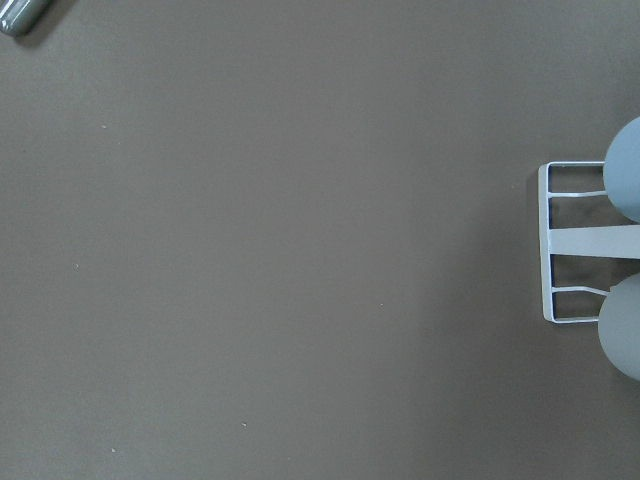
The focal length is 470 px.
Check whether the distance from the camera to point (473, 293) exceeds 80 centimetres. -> no
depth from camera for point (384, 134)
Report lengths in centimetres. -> 38.8 centimetres
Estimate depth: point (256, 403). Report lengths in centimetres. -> 38.4 centimetres
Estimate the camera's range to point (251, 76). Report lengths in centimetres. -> 38.7 centimetres
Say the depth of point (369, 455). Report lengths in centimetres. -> 38.5 centimetres
